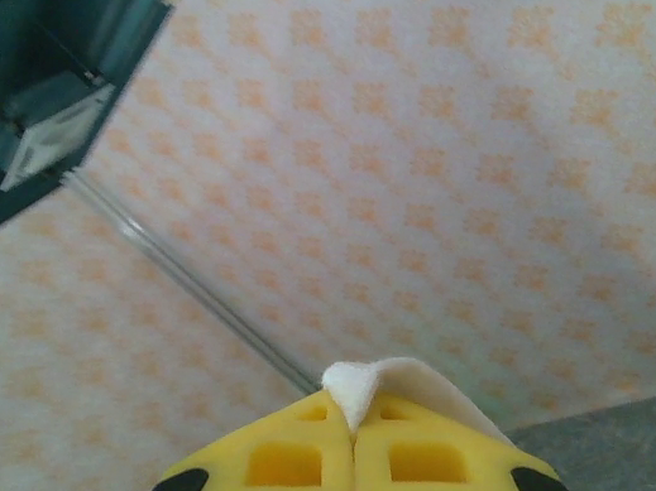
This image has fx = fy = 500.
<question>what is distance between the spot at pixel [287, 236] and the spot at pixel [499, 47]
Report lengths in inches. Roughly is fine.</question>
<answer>19 inches</answer>
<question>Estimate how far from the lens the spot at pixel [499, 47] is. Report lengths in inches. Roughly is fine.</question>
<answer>22 inches</answer>
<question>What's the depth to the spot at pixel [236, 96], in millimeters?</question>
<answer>751 millimeters</answer>
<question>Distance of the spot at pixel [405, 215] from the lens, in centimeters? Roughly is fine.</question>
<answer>77 centimeters</answer>
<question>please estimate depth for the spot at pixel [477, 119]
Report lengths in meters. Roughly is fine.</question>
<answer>0.63 meters</answer>
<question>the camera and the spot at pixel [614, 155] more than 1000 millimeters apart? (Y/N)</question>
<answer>N</answer>
